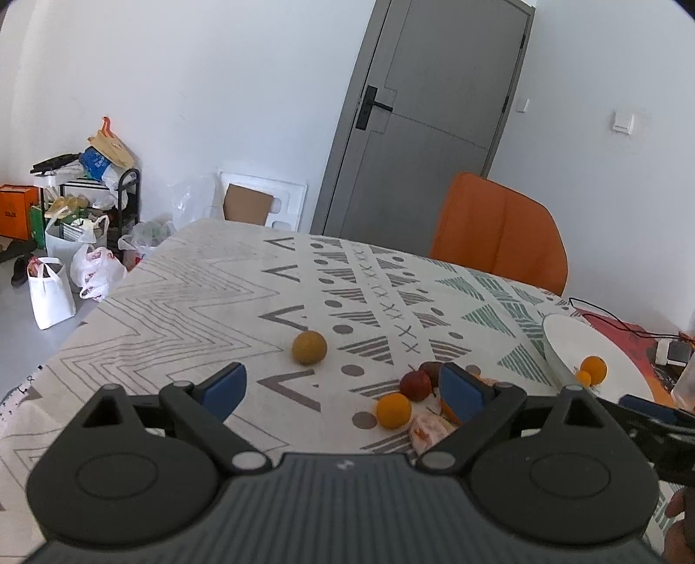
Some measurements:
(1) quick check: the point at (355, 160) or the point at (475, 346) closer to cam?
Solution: The point at (475, 346).
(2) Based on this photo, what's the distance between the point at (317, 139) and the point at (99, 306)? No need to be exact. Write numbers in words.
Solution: One hundred forty-seven centimetres.
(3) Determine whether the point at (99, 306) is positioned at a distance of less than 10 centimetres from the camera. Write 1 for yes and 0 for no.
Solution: 0
